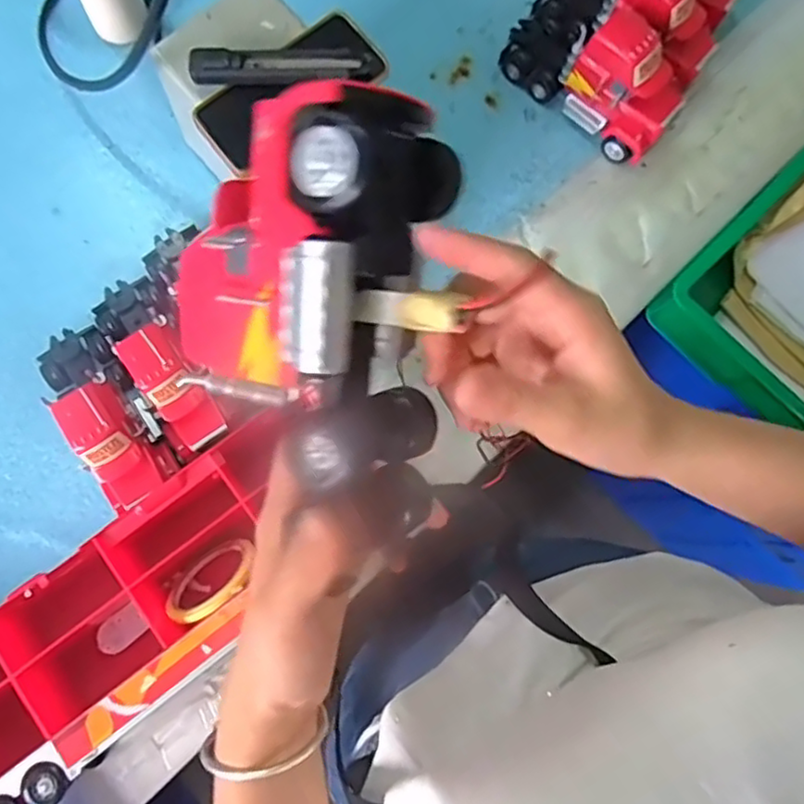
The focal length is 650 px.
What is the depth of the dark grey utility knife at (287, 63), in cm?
56.3
